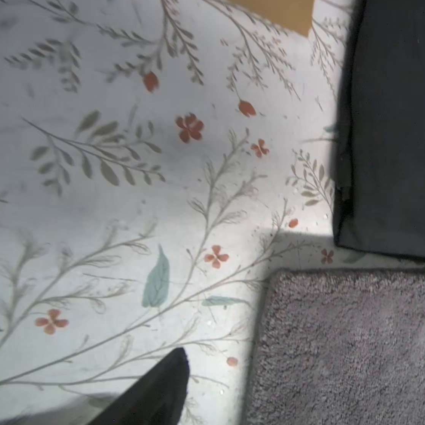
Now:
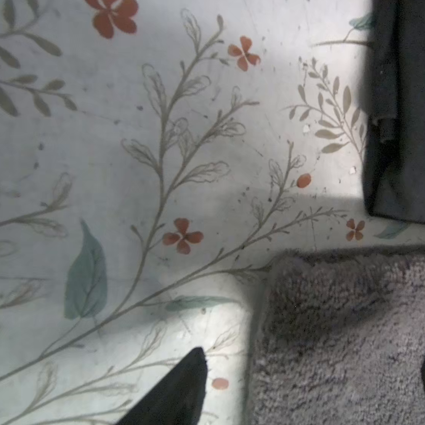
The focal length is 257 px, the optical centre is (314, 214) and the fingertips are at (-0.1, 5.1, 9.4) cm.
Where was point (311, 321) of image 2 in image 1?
[296, 309]
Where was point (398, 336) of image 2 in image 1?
[354, 328]
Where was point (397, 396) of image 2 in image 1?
[355, 373]
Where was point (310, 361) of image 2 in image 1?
[295, 337]
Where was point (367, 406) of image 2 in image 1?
[334, 381]
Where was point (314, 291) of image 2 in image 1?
[298, 289]
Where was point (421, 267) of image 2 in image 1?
[366, 279]
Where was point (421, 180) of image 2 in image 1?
[367, 224]
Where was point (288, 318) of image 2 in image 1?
[282, 306]
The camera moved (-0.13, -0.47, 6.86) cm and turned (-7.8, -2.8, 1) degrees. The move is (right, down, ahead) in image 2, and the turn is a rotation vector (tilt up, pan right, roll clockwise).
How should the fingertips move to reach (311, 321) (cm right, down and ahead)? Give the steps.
In image 1: (296, 309)
Lens distortion: small
Without the rotation = (296, 309) rotated by (7.8, 2.8, -1) degrees = (310, 271)
Parallax in y = 271 − 321 = -50 px
Pixels from centre = 271 − 214 = 57 px
Depth = (focal length × move down − pixels from centre × move ahead) ÷ parallax = (257 × (-0.47) − 57 × 6.86) ÷ (-50) = (-120.79 − 391.02) ÷ (-50) = -511.81 ÷ (-50) = 10.2 cm
Right of the camera ≈ -0.1 cm
Down from the camera ≈ 4.0 cm
From the fingertips = (right, down, depth) − fingertips = (-0.1, 4.0, 10.2) − (-0.1, 5.1, 9.4) = (0.0, -1.1, 0.8) cm
Between the fingers? maybe
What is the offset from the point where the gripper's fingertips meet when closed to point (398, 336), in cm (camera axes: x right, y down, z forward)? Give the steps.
In image 1: (354, 328)
Lens distortion: small
Without the rotation = (354, 328) rotated by (7.8, 2.8, -1) degrees = (366, 288)
Parallax in y = 288 − 336 = -48 px
Pixels from centre = 288 − 214 = 74 px
Depth = (focal length × move down − pixels from centre × move ahead) ÷ parallax = (257 × (-0.47) − 74 × 6.86) ÷ (-48) = (-120.79 − 507.64) ÷ (-48) = -628.43 ÷ (-48) = 13.1 cm
Right of the camera ≈ 4.3 cm
Down from the camera ≈ 5.8 cm
From the fingertips = (right, down, depth) − fingertips = (4.3, 5.8, 13.1) − (-0.1, 5.1, 9.4) = (4.4, 0.7, 3.7) cm
Between the fingers? no
